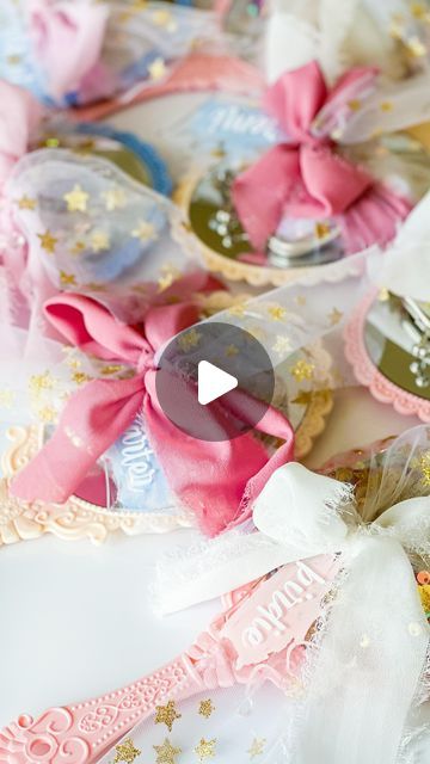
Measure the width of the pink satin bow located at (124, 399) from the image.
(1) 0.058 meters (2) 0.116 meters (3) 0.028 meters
(2) 0.116 meters
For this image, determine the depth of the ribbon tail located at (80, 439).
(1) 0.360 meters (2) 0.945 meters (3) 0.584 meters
(3) 0.584 meters
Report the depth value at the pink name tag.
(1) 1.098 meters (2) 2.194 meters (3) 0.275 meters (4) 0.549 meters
(4) 0.549 meters
